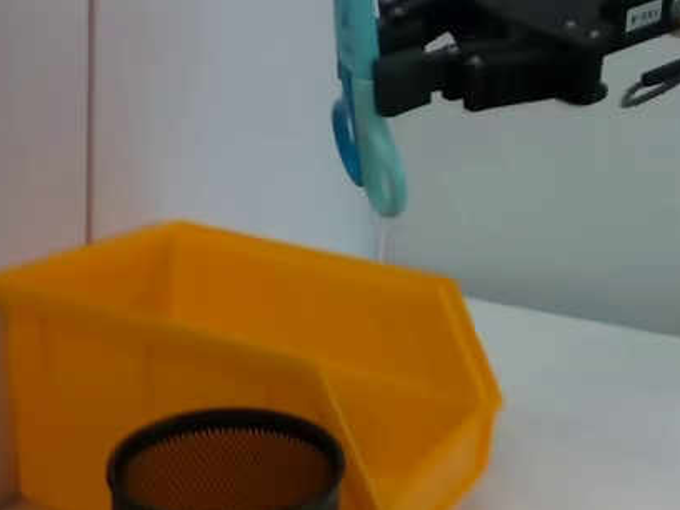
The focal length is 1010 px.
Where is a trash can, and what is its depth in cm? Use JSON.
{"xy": [377, 347], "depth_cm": 54.6}
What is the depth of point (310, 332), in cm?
56.1
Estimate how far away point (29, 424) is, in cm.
49.3
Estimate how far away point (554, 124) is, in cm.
86.8
